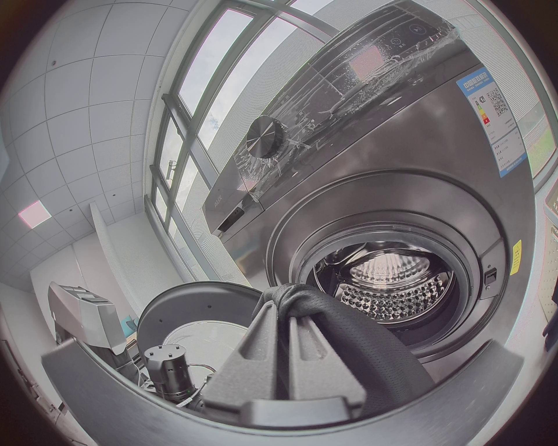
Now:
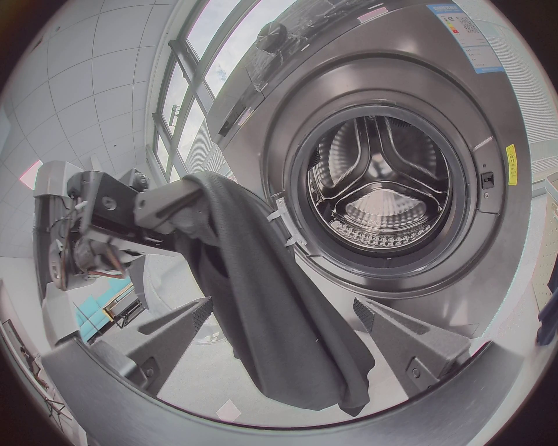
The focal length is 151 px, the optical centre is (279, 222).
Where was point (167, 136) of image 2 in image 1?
[165, 189]
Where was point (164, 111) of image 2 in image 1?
[161, 164]
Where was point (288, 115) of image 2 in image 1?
[291, 229]
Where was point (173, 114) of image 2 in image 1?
[170, 169]
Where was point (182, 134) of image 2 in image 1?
[180, 187]
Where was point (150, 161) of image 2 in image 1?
[149, 212]
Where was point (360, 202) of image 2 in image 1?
[365, 265]
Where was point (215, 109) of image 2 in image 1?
[211, 205]
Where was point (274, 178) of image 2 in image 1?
[281, 278]
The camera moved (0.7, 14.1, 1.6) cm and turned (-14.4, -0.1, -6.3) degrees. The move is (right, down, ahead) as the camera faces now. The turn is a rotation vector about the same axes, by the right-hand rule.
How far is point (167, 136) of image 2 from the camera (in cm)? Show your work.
In image 1: (165, 189)
Lens distortion: too large to triangulate
Depth ≈ 214.3 cm
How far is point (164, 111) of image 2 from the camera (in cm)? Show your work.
In image 1: (161, 164)
Lens distortion: too large to triangulate
Depth ≈ 186.8 cm
